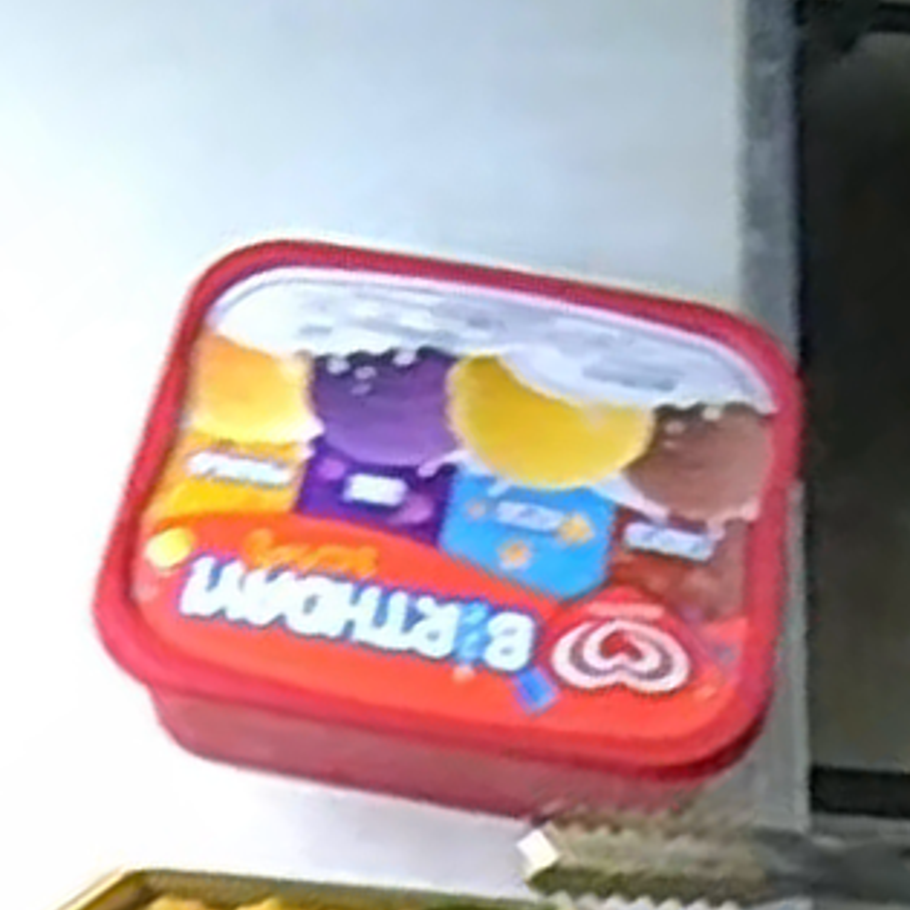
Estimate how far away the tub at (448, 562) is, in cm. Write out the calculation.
Edge pixels: (106, 535), (794, 535)
Physical size ~ 21.4 cm
Apparent size = 794 - 106 = 688 px
Focal length ~ 2120 px
Depth = focal length * physical size / apparent size = 2120 * 21.4 / 688 = 65.9 cm
